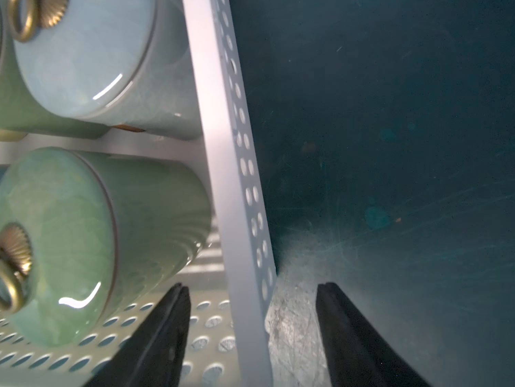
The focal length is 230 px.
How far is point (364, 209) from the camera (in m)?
0.14
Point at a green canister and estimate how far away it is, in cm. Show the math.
Pixel: (98, 223)
Endpoints: (32, 151), (134, 299)
Span in pixels = √((134 − 32)² + (299 − 151)²) = 180 px
True span ≈ 8.2 cm
Distance from the camera = focal length × true span ÷ span in pixels = 230 × 8.2 ÷ 180 = 10.5 cm
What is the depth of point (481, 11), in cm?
12.6
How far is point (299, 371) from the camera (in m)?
0.15
